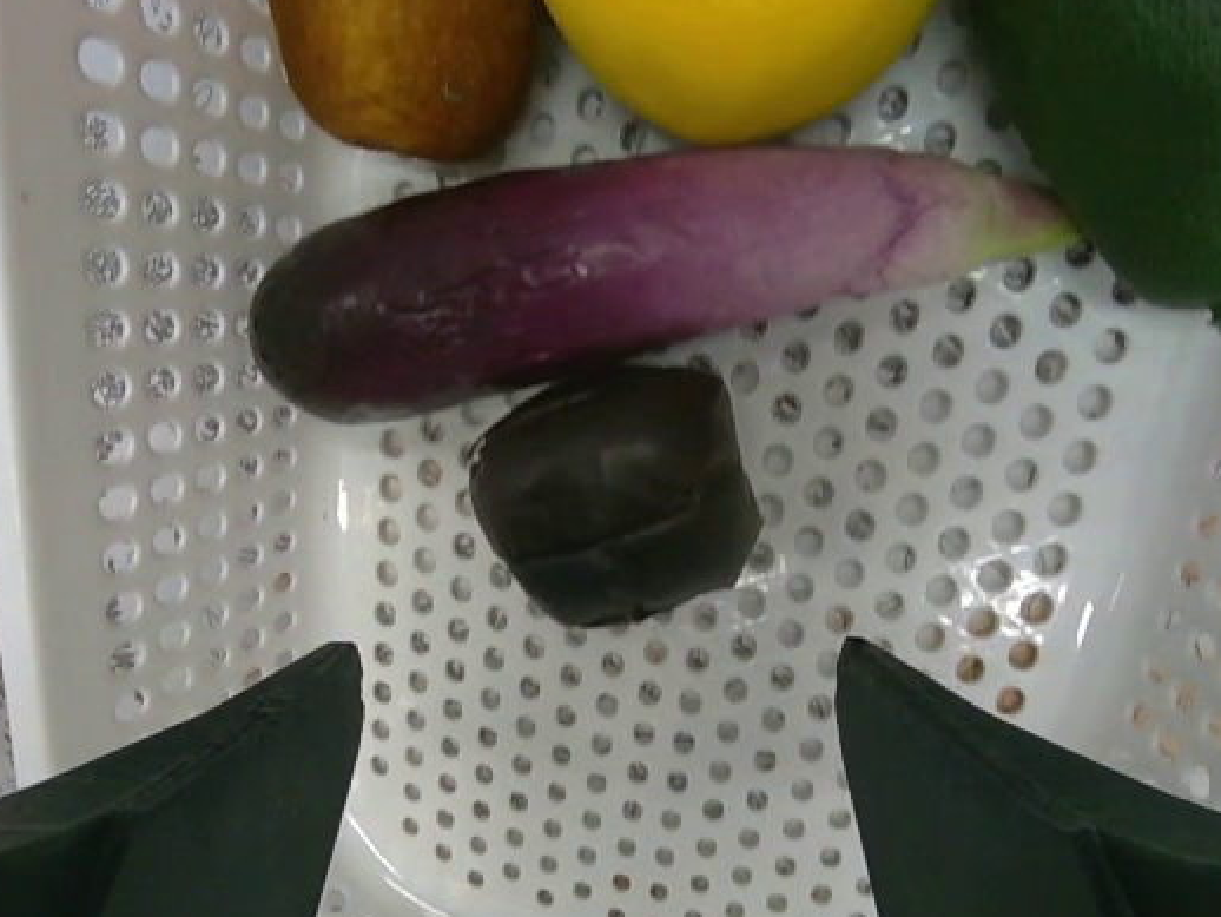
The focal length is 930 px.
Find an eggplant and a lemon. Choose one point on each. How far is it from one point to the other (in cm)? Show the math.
Eggplant: pixel (507, 281), depth: about 17.4 cm
Lemon: pixel (717, 53), depth: about 14.6 cm
Gap in the image plane: about 4.6 cm
Depth gap = 17.4 - 14.6 = 2.8 cm
Distance = sqrt(gap in the image plane^2 + depth gap^2) = sqrt(4.6^2 + 2.8^2) = 5.4 cm
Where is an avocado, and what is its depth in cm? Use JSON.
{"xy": [1184, 100], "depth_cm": 13.6}
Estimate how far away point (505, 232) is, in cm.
17.4
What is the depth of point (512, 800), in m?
0.261
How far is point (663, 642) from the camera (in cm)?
23.5
